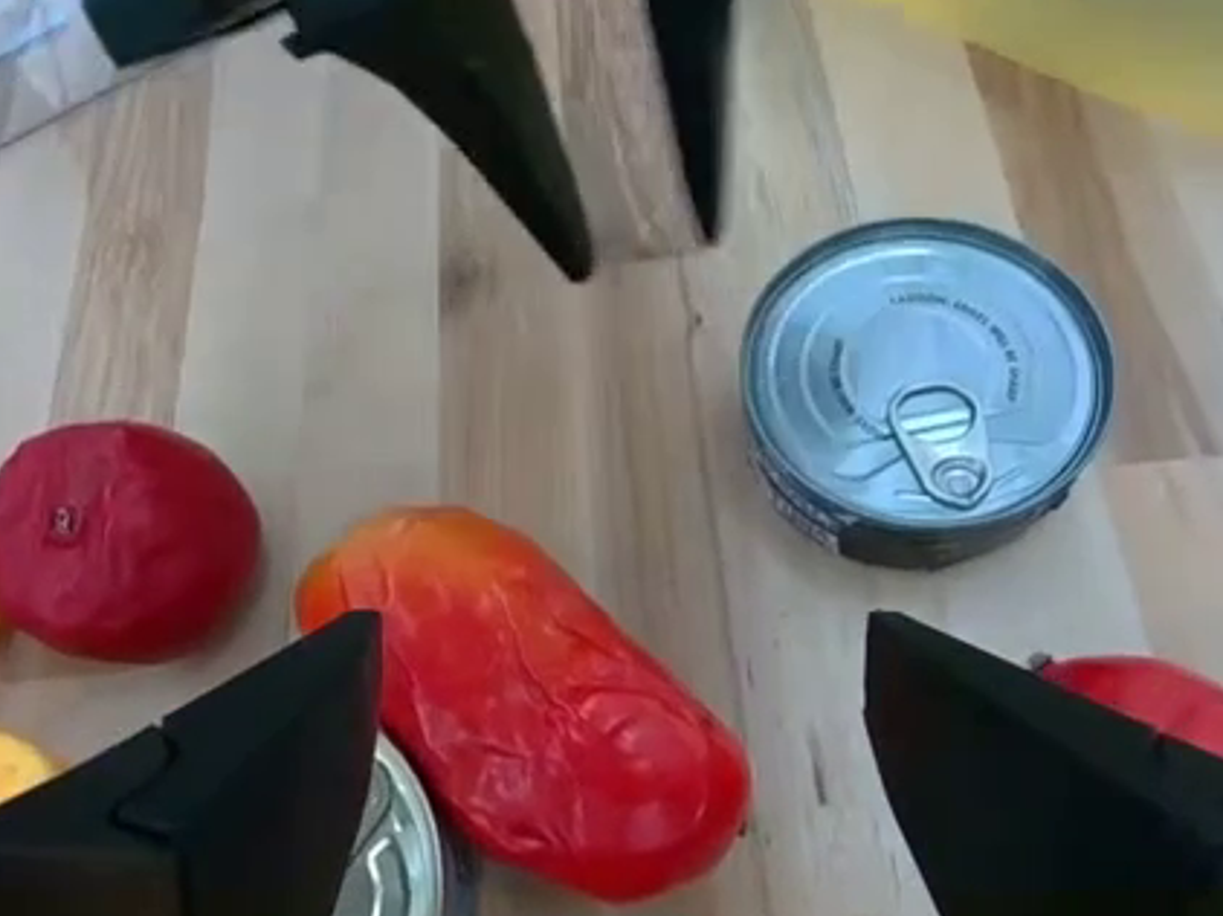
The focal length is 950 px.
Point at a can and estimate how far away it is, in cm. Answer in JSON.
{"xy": [923, 384], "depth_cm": 22.5}
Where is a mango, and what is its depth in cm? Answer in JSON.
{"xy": [520, 700], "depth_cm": 19.4}
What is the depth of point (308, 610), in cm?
22.0
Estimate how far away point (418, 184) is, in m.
0.32
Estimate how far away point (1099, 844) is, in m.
0.07
